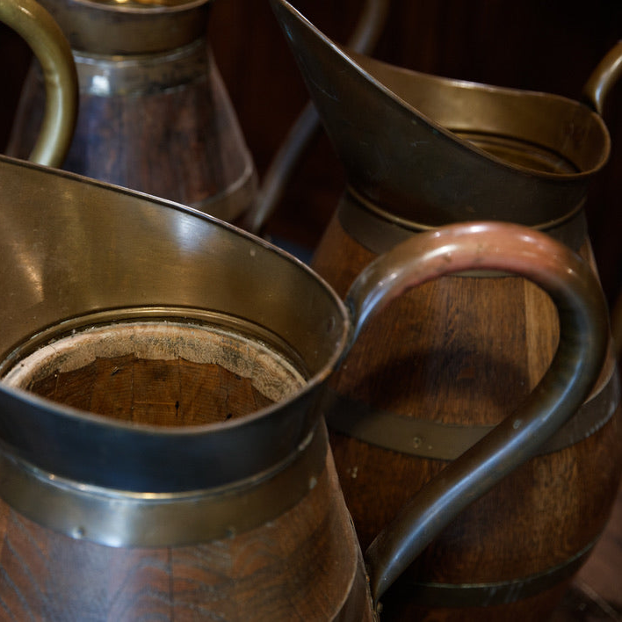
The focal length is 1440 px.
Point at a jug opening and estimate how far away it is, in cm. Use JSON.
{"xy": [160, 373], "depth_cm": 59.9}
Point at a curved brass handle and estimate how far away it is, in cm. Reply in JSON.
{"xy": [536, 406], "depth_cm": 54.6}
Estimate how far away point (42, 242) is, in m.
0.59
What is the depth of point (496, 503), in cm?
65.1
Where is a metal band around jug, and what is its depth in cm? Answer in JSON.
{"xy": [154, 508], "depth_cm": 48.9}
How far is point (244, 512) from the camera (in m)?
0.50
